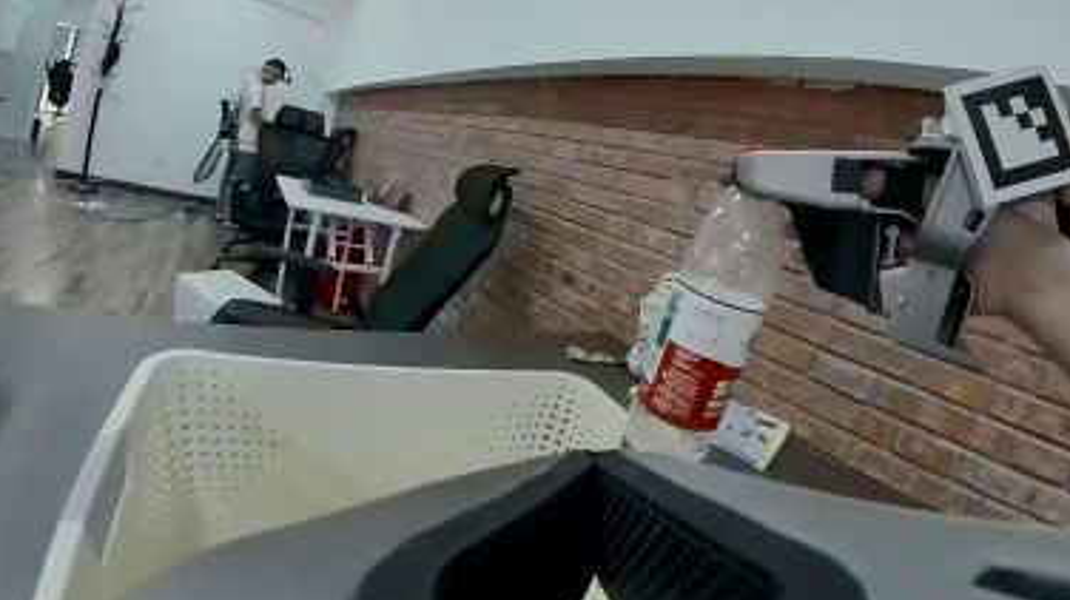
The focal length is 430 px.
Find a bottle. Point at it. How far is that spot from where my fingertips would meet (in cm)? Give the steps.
Where the fingertips would meet: pixel (611, 438), depth ≈ 11.0 cm
Bottle: pixel (735, 254), depth ≈ 26.2 cm
Forward = object depth − fingertip depth = 26.2 − 11.0 = 15.2 cm
Right of the fingertips ≈ 8.9 cm
Down from the fingertips ≈ -4.5 cm
Distance = √(forward² + right² + down²) = √(15.2² + 8.9² + (-4.5)²) = 18.2 cm
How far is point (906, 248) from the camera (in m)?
0.22
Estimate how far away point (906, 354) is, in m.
0.62
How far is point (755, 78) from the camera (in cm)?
88.2
